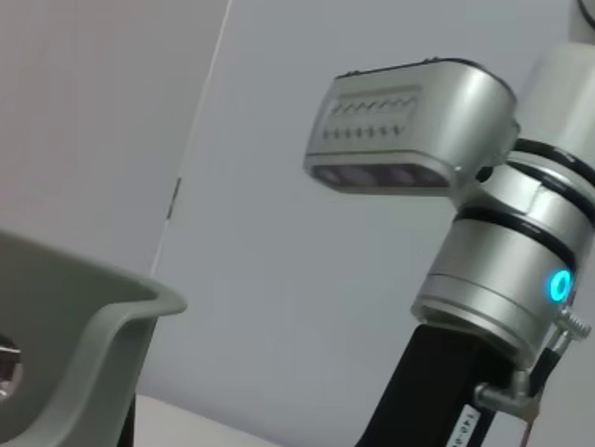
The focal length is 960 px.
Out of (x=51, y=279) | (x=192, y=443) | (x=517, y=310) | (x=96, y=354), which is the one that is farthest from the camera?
(x=192, y=443)

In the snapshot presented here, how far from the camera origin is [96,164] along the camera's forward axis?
902mm

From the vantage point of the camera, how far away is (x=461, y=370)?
40.9 cm

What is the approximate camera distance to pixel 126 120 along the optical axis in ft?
2.959

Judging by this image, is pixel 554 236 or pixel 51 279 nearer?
pixel 51 279

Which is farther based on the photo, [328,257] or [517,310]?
[328,257]

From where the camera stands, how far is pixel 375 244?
2.819 ft

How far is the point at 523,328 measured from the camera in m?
0.410

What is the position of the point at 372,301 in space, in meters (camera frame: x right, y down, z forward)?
(0.067, 0.070, 0.857)

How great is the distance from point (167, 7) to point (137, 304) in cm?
64.1

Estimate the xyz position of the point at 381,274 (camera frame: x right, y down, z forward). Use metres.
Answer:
(0.075, 0.046, 0.856)

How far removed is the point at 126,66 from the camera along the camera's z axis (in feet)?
2.924

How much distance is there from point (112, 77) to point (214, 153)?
11.3 centimetres

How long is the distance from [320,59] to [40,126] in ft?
0.844

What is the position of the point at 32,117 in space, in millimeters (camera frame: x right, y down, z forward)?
(-233, -93, 870)

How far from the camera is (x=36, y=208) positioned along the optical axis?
0.894 m

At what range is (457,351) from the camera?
0.415m

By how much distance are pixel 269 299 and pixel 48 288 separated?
0.533 metres

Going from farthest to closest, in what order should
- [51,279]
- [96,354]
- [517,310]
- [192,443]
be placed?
[192,443], [517,310], [51,279], [96,354]

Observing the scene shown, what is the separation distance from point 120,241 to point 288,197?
6.57 inches

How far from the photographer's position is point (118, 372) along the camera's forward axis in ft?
0.969

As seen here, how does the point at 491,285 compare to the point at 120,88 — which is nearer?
the point at 491,285

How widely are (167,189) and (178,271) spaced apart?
79 mm
